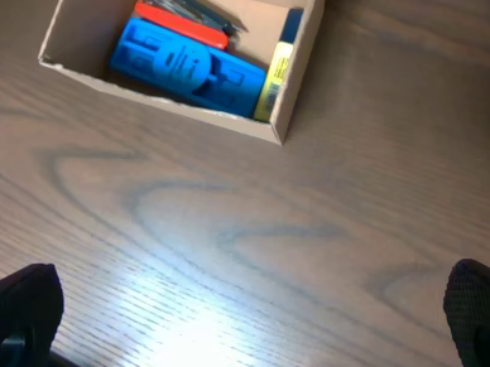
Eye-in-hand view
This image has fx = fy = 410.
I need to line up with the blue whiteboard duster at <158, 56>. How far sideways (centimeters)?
8.5 cm left

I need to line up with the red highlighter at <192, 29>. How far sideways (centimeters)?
5.4 cm left

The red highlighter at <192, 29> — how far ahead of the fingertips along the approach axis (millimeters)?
About 316 mm

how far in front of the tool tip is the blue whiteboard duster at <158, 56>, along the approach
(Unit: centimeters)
About 30.2 cm

